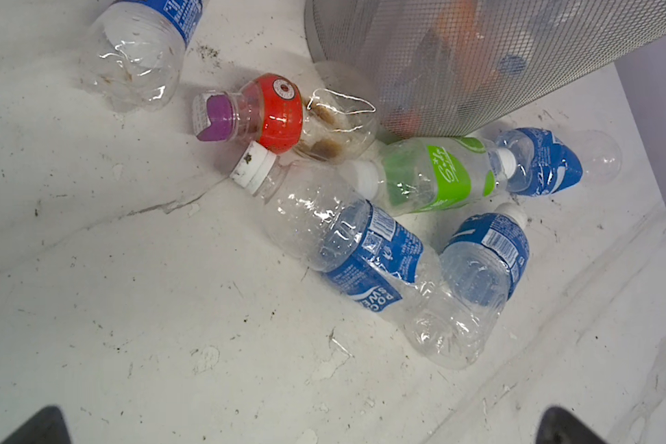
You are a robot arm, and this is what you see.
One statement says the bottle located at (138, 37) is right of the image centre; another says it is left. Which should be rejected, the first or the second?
The first

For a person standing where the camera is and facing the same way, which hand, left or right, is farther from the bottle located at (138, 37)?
Right

